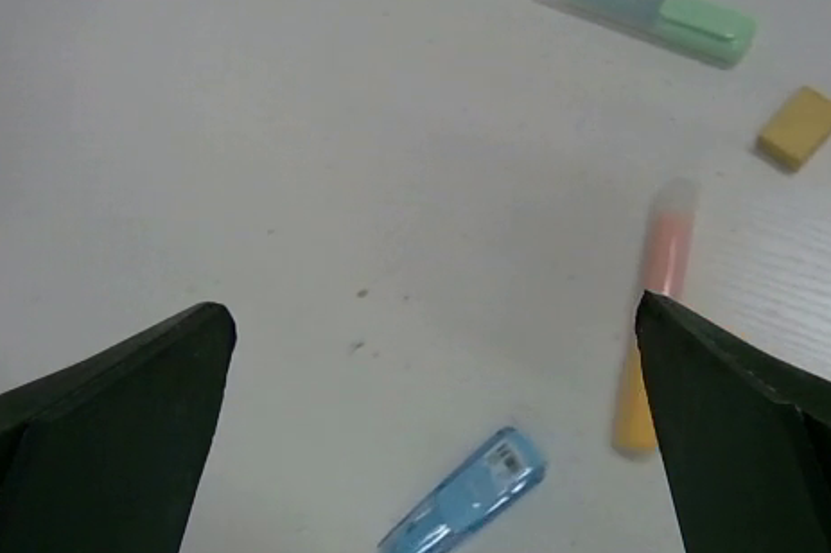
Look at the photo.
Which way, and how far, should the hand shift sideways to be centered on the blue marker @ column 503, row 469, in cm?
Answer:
Right by 2.5 cm.
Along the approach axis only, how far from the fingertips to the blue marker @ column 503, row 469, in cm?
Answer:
3.1 cm.
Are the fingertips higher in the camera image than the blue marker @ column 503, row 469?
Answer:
Yes.
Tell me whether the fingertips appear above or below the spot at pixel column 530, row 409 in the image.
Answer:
Above.
